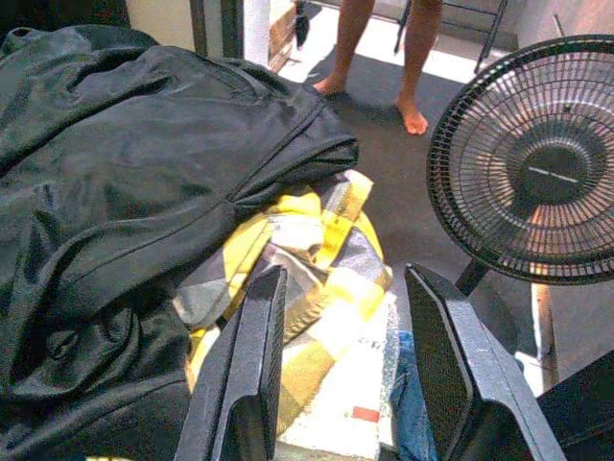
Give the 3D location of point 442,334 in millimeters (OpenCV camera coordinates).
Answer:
(29, 23, 83)

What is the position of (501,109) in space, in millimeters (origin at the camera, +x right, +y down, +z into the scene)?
(265, -161, 528)

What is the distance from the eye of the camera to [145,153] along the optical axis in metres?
0.275

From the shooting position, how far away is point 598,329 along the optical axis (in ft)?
2.210

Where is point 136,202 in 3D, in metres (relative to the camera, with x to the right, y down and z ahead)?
(-0.111, -0.016, 0.253)

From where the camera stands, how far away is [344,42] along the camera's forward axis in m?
1.309

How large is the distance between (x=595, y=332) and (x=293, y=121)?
27.20 inches

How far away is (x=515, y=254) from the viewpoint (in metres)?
0.593

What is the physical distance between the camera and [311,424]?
1.703 ft

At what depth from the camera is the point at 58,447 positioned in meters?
0.190

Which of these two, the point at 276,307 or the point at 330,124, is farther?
the point at 330,124

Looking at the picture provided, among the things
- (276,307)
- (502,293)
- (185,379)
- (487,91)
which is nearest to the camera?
(276,307)

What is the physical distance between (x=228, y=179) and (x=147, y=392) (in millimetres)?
142

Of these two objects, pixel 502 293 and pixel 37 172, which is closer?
pixel 37 172

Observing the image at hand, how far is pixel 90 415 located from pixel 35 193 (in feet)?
0.500

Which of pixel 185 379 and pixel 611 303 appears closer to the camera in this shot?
pixel 185 379

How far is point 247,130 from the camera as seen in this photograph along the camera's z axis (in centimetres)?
30.1

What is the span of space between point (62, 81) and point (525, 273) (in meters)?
0.629

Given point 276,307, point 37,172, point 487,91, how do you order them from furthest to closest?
point 487,91, point 37,172, point 276,307

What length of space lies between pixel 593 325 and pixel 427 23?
957 mm

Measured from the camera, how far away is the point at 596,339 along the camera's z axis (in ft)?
2.199

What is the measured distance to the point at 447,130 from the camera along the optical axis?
1.861 feet

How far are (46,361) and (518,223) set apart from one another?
58.8cm
